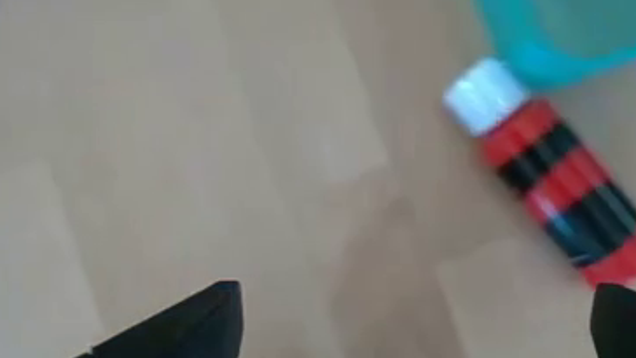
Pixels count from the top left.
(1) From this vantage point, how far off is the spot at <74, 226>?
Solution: 25.5 centimeters.
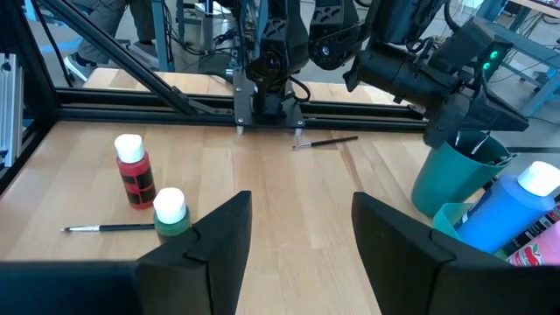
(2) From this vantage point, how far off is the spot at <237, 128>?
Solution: 50.0 centimeters.
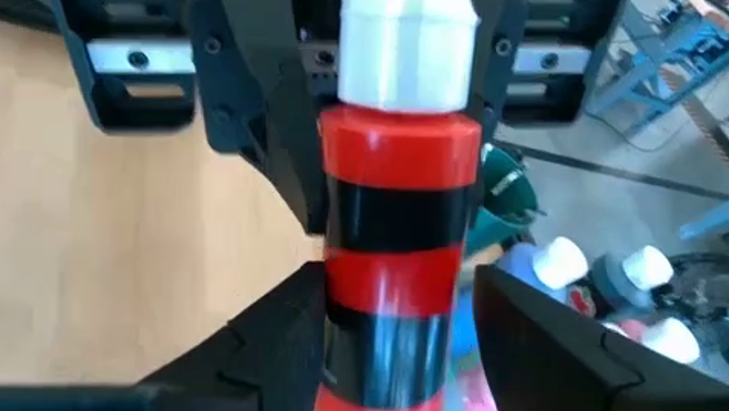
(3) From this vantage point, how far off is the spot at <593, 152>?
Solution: 291.0 centimeters.
